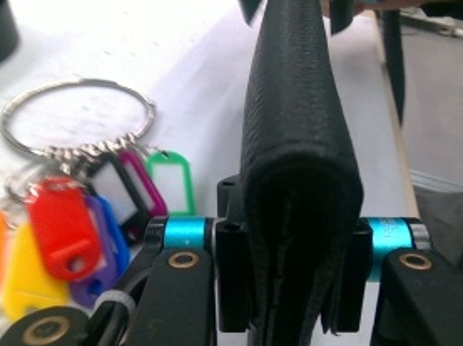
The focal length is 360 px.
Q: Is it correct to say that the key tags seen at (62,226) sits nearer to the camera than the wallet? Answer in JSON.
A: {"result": "no"}
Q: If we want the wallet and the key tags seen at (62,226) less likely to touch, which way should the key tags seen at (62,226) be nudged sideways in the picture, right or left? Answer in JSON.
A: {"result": "left"}
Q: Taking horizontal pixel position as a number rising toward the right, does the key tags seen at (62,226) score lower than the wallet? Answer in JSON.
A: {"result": "yes"}
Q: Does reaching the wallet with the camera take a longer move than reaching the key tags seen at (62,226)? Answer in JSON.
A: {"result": "no"}
